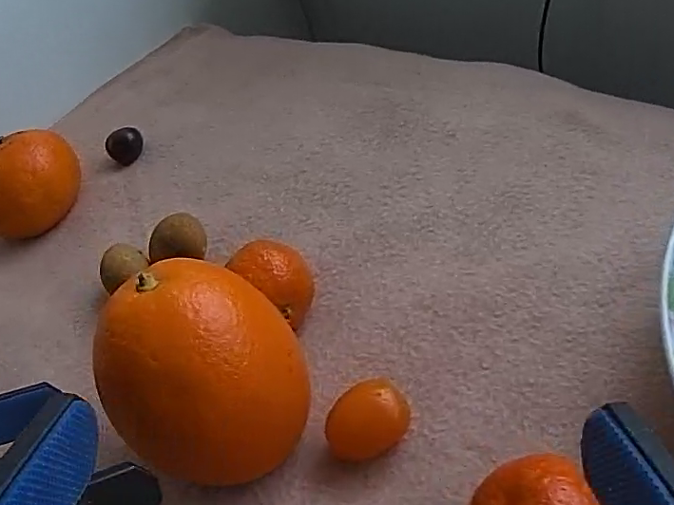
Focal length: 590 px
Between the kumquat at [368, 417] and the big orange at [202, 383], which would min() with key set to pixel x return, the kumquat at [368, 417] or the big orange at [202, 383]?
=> the big orange
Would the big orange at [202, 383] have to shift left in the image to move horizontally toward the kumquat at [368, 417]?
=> no
